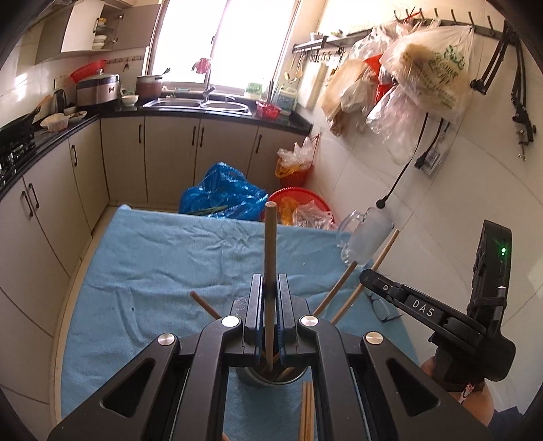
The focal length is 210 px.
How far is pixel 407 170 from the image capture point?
1.855ft

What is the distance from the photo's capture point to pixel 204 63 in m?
1.086

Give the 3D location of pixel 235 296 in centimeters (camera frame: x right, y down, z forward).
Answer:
(-6.3, 12.9, 36.7)

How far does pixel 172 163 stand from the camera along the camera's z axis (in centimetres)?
124.6

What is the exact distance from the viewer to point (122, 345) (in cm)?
22.6

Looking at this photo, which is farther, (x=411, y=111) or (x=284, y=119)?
(x=284, y=119)

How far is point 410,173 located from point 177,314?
735 millimetres

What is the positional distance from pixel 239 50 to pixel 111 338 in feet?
6.401

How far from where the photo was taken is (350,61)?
645 millimetres

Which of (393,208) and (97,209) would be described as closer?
(393,208)

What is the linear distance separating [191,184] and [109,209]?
2.476 ft

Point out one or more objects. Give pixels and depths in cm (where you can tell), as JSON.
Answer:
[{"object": "chopstick", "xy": [270, 258]}, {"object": "metal cup", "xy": [272, 377], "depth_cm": 19.4}]

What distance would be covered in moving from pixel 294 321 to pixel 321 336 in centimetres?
1.5

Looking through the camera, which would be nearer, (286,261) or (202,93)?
(286,261)

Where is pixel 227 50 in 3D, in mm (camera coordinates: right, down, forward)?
(-356, -1466, 1245)

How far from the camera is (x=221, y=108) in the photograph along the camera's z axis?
1216 millimetres

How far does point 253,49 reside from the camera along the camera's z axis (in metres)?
1.277

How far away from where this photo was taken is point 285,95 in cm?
143.2
